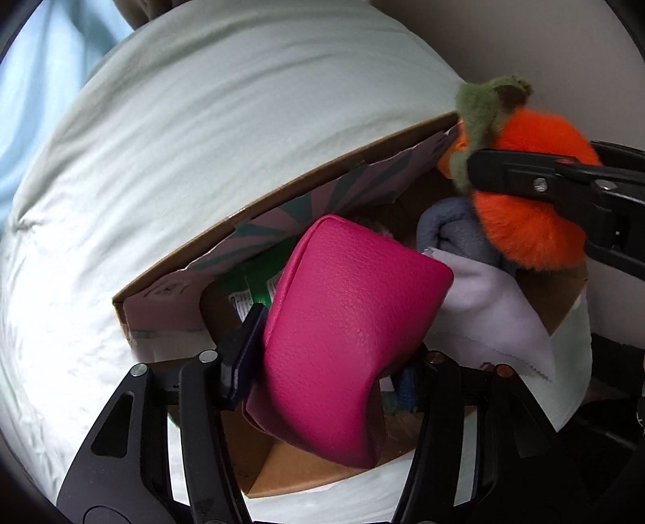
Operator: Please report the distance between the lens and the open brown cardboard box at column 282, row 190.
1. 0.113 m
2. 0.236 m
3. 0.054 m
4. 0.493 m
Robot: 1.
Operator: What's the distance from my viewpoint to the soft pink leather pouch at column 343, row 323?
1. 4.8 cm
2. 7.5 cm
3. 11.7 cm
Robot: 2.
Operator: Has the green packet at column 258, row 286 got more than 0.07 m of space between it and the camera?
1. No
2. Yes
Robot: 2.
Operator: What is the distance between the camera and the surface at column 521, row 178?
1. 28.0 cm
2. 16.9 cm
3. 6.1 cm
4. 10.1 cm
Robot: 3.
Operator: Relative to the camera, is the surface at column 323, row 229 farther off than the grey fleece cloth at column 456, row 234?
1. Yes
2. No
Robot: 2.
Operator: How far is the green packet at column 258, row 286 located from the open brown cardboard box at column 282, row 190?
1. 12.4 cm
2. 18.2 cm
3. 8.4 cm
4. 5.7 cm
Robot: 3.
